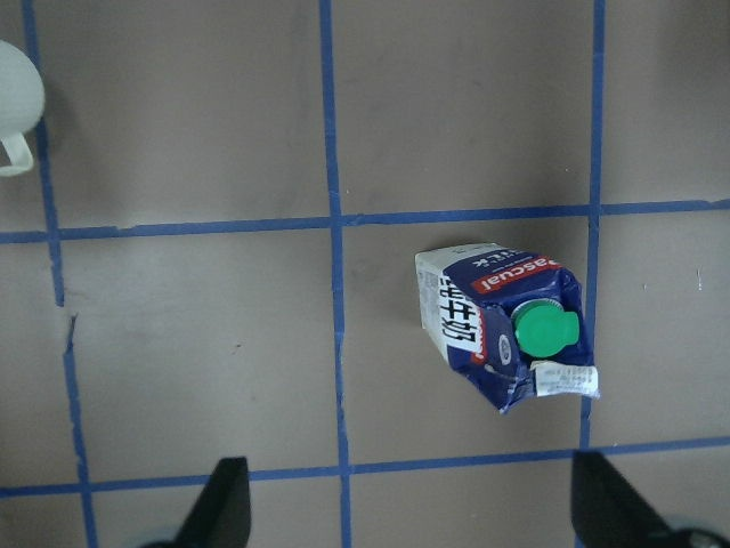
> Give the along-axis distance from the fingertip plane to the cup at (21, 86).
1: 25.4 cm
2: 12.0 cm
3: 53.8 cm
1
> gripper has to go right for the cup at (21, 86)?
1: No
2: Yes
1
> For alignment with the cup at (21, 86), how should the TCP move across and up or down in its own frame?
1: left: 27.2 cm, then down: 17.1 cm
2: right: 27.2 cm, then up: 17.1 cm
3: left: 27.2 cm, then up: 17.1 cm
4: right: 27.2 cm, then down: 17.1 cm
3
